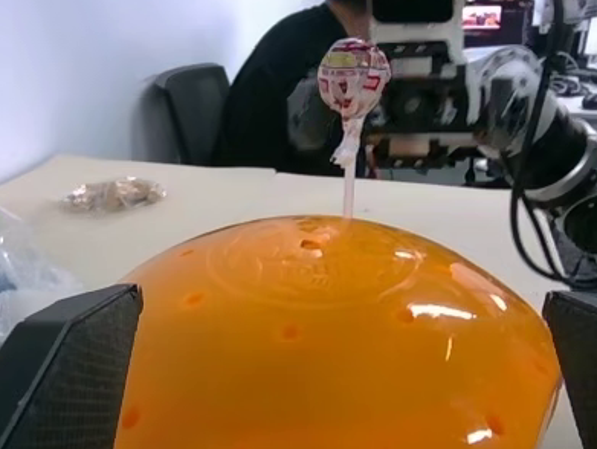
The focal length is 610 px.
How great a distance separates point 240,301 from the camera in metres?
0.147

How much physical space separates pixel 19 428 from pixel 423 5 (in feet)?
0.889

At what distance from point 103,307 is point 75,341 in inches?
0.48

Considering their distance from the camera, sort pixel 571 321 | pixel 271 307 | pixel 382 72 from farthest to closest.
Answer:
pixel 382 72 > pixel 271 307 > pixel 571 321

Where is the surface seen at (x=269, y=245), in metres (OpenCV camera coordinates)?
(-0.008, 0.006, 0.170)

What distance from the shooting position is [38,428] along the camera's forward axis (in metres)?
0.063

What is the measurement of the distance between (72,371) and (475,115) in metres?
0.264

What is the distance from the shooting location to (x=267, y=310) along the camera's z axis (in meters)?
0.141

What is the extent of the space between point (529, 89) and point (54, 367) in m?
0.311

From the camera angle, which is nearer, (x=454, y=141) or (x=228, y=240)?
(x=228, y=240)

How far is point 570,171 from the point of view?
0.387m

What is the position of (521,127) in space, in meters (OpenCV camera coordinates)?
(0.120, -0.052, 0.328)

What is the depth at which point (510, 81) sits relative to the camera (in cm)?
31.6

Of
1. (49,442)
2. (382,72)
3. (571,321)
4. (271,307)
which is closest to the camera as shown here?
(49,442)

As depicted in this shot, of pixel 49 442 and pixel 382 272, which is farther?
pixel 382 272

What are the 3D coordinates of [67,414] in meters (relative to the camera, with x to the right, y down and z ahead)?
(-0.027, 0.022, 0.069)

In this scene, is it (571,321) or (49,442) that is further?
(571,321)

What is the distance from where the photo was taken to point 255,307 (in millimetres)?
144

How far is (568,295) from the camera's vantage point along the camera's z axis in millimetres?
100

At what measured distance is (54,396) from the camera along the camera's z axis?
0.066 meters

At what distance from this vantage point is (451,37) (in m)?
0.288

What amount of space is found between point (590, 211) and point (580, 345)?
346mm
